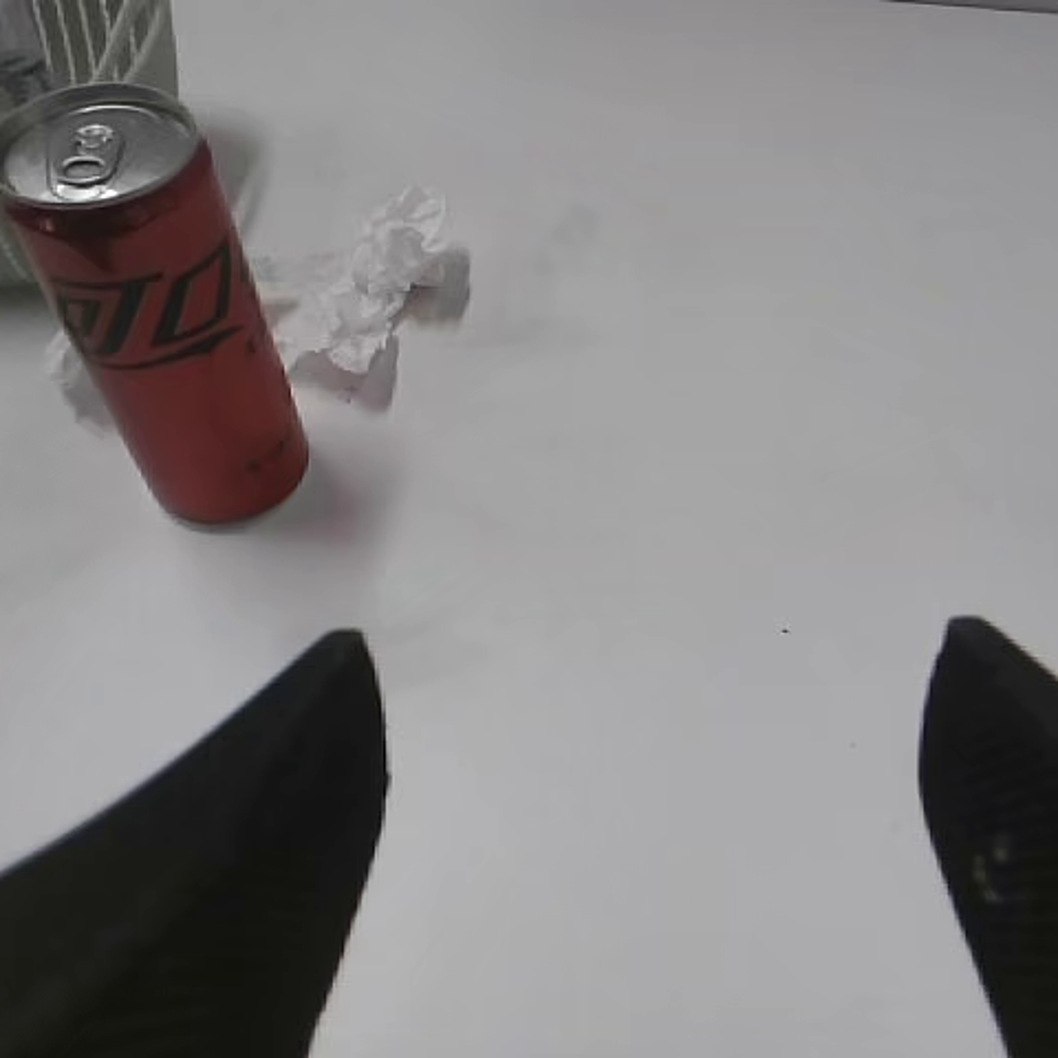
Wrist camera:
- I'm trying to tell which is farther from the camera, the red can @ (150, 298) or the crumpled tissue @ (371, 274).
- The crumpled tissue is deeper.
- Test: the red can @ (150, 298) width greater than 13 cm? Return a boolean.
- False
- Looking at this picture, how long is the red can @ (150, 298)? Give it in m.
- Around 0.145 m long.
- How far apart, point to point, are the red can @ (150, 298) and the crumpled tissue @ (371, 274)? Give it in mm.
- It's about 149 mm.
